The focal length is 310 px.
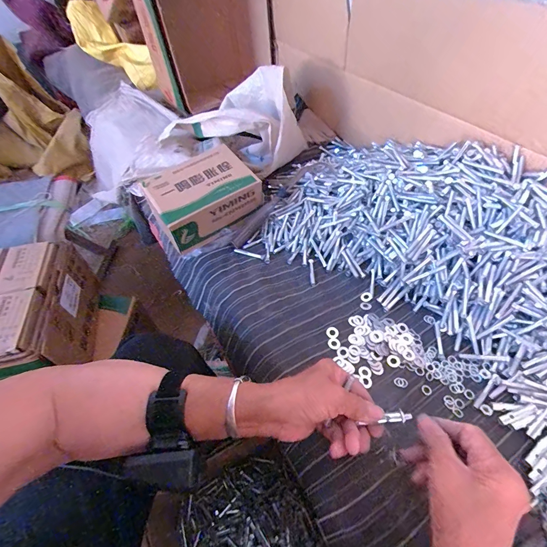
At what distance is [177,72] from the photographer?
2.815 ft

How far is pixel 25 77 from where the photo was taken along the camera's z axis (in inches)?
42.31

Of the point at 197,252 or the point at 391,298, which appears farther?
the point at 197,252

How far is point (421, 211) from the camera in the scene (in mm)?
498

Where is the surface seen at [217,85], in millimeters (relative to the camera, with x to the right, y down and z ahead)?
(-188, -635, 1048)

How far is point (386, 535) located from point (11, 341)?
0.740m

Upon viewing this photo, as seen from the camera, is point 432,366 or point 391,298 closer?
point 432,366

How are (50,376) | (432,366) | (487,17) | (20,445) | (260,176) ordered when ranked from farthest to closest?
1. (260,176)
2. (487,17)
3. (432,366)
4. (50,376)
5. (20,445)

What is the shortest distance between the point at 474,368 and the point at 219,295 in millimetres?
378

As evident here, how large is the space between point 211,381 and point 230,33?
1.164 meters

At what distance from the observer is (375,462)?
0.632 metres

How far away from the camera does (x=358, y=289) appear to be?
0.499 metres

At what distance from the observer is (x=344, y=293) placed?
1.625 ft

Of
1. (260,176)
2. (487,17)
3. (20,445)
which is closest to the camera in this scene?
(20,445)

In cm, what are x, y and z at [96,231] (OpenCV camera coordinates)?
(-69.8, -16.7, 122.7)

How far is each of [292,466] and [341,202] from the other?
1.865 feet

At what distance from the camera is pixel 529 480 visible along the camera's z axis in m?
0.333

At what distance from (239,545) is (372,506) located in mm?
260

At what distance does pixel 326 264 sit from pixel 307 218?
0.098 m

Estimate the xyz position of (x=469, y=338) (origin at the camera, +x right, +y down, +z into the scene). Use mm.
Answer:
(277, 92, 438)

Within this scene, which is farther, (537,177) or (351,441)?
(537,177)

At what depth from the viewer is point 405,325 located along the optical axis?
1.504ft

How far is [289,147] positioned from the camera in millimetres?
683
